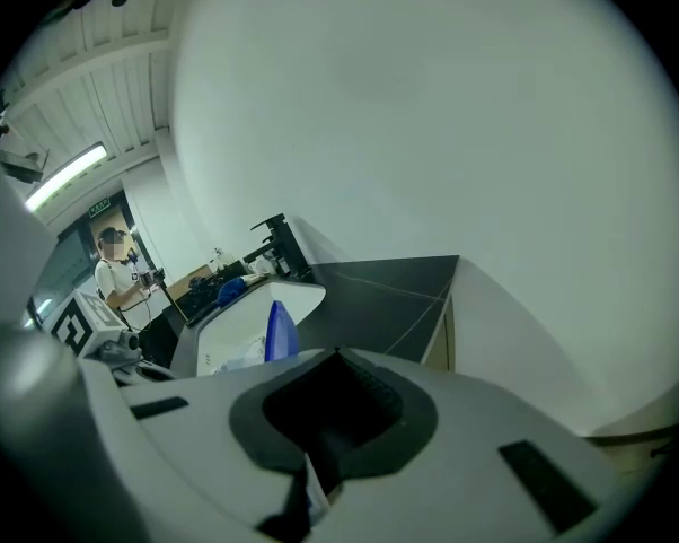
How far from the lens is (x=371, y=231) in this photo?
33.1cm

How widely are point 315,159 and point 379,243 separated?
21.9 cm

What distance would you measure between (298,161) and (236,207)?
52.5 centimetres

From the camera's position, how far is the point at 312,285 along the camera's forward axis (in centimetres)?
39.5

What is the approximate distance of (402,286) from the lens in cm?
24.1

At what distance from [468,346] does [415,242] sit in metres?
0.264

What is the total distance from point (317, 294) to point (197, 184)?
145.0 cm

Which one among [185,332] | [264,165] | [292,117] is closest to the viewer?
[292,117]

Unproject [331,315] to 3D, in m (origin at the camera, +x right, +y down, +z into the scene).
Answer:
(-0.013, 0.067, 0.256)

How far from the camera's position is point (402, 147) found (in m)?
0.208

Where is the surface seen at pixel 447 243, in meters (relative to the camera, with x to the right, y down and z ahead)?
(0.172, -0.044, 0.244)

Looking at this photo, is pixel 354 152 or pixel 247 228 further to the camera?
pixel 247 228

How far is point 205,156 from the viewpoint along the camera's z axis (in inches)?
26.57

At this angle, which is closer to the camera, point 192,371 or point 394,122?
point 394,122

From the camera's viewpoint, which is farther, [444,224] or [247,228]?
[247,228]

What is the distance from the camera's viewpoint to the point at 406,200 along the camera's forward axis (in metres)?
0.252

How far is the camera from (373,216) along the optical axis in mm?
308

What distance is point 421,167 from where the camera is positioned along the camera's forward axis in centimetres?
20.9

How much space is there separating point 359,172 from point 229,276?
1.099 m

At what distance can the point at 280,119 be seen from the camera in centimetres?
29.8

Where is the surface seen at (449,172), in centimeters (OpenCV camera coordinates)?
(15.1, -13.5, 18.9)

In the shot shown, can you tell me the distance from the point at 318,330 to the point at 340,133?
328mm

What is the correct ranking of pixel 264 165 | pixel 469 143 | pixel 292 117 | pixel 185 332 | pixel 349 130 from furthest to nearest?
pixel 185 332 → pixel 264 165 → pixel 292 117 → pixel 349 130 → pixel 469 143
